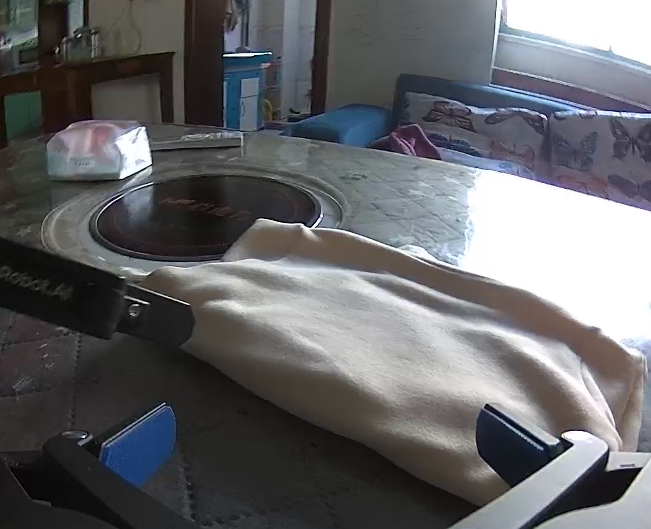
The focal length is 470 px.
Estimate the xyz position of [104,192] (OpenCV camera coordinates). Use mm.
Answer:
(-265, -90, 514)

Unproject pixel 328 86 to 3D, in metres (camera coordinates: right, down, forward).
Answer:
(0.014, -0.883, 2.196)

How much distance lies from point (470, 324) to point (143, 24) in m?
2.838

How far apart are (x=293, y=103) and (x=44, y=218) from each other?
4.374 meters

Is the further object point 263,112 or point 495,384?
point 263,112

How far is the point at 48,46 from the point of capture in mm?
2781

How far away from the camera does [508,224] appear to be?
0.475 metres

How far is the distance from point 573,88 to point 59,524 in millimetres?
2571

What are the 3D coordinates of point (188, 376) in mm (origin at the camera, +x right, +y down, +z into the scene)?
(-75, 61, 242)

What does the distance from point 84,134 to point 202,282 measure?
0.392 m

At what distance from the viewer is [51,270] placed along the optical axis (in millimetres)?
118

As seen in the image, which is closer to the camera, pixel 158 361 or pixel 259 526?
pixel 259 526

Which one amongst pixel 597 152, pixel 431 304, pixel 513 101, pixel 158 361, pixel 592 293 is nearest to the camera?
pixel 158 361

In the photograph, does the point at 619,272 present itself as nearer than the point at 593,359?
No

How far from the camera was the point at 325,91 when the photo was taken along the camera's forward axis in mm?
2211

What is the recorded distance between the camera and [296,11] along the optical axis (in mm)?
4133

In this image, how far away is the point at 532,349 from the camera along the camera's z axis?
23.8 centimetres

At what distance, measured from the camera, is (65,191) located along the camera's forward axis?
512 mm

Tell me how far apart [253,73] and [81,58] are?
1.468 meters

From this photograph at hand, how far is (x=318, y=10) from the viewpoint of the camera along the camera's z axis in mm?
2053

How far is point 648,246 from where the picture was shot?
0.465 m

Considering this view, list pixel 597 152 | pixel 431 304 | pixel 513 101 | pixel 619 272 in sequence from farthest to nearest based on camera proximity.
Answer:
pixel 513 101 → pixel 597 152 → pixel 619 272 → pixel 431 304

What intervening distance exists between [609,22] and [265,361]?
2.959 m
